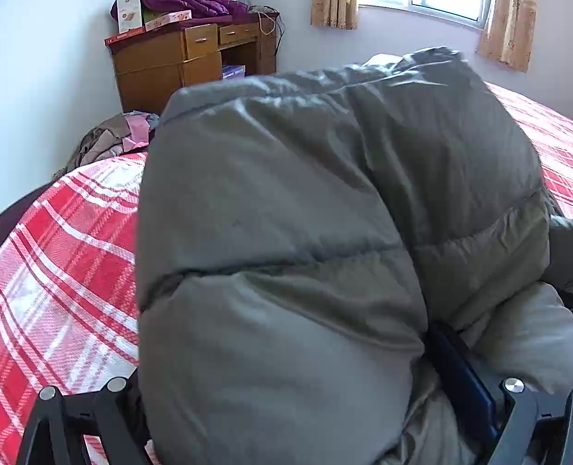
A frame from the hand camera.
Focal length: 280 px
> Where in the image do you see a wooden desk, and how far from the camera (in m)? Answer "not visible" if you can't see it.
[186, 61], 1.10 m
> How much farther away does the point at [97, 98] sit than the point at [411, 356]?
Roughly 1.11 m
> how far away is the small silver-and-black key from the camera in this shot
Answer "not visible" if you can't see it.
not visible
